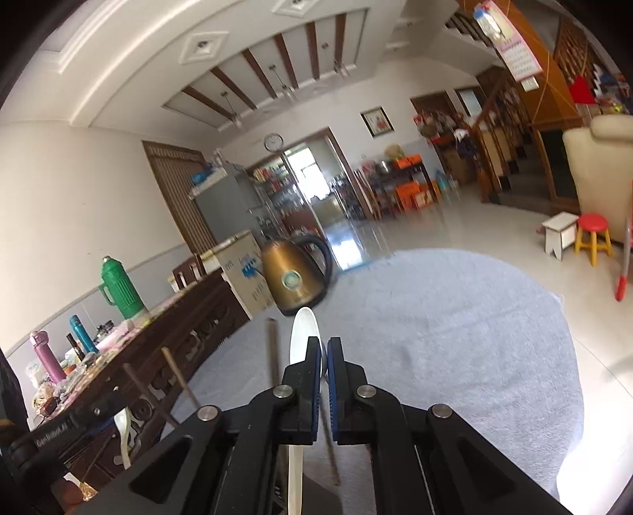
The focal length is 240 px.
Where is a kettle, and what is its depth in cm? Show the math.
Pixel: (297, 283)
Edges: (286, 239), (315, 304)
Size in pixels = √((315 - 286)² + (304 - 239)²) = 71 px
Actual size ≈ 20.0 cm
Distance = focal length · actual size / size in pixels = 240 · 20.0 / 71 = 67.6 cm
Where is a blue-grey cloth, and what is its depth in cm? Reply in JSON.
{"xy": [460, 329], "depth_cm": 33.4}
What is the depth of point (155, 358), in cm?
52.7
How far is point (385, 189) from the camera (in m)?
4.081
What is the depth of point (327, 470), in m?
0.226
